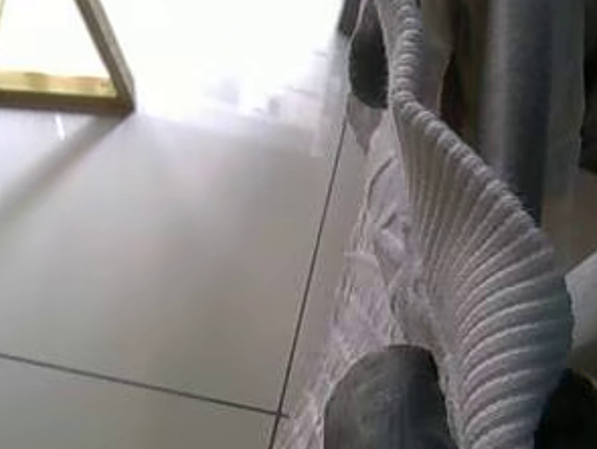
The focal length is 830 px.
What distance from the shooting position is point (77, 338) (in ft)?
2.708

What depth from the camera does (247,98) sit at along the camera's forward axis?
3.182ft

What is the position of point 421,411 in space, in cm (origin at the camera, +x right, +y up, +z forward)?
(1.0, -1.6, 6.7)

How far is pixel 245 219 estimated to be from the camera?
89.3 centimetres

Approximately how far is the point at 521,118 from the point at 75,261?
0.811 meters

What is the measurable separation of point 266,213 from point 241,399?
8.21 inches

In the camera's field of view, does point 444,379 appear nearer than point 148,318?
Yes

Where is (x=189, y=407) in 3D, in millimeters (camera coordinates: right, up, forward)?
(-108, -181, 799)

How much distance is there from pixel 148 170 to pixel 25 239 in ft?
0.478

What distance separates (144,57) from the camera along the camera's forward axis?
0.984 m

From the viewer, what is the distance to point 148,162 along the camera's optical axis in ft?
3.010

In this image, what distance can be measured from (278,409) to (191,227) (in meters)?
0.217

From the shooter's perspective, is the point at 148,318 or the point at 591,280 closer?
the point at 591,280

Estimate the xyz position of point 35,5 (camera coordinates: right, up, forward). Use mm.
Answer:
(-300, 249, 1003)

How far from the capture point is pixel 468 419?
0.066m

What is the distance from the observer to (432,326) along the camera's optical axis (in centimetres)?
7.7

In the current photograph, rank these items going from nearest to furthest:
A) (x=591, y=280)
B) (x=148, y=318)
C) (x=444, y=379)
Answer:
(x=444, y=379), (x=591, y=280), (x=148, y=318)

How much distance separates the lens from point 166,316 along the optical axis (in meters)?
0.839

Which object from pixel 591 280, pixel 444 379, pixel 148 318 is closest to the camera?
pixel 444 379

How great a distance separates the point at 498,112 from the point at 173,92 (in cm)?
89.6

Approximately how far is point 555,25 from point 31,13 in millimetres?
977

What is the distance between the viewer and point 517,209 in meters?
0.070
